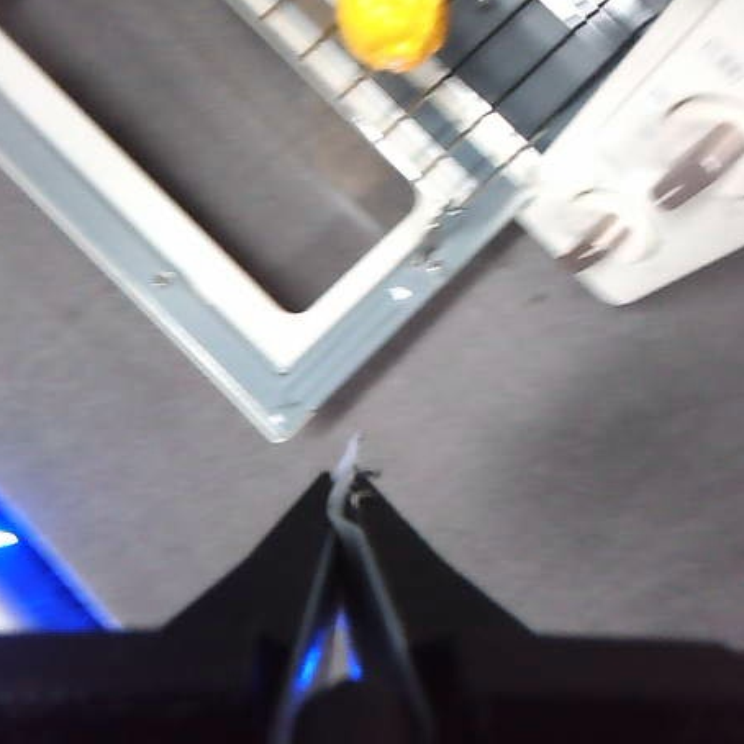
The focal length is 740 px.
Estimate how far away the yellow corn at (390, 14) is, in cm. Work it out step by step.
Physical span ≈ 4.2 cm
Opposite edges: (338, 14), (446, 14)
Span in pixels = 446 − 338 = 108 px
Depth = focal length × physical span ÷ span in pixels = 740 × 4.2 ÷ 108 = 28.8 cm
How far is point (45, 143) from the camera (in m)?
0.326
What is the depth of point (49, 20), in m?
0.374
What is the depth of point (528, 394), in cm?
36.8
